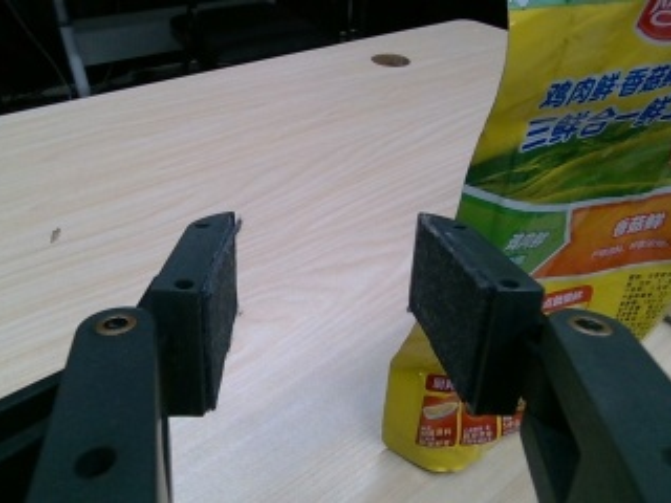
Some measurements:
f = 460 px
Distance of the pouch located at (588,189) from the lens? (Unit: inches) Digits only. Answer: 4.9
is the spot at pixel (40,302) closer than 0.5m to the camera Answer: Yes.
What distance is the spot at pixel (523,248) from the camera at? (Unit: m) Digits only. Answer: 0.127
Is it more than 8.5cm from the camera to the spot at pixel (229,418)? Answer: Yes.
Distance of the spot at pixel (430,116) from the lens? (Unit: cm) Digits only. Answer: 47.0
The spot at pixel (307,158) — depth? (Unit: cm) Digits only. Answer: 38.9
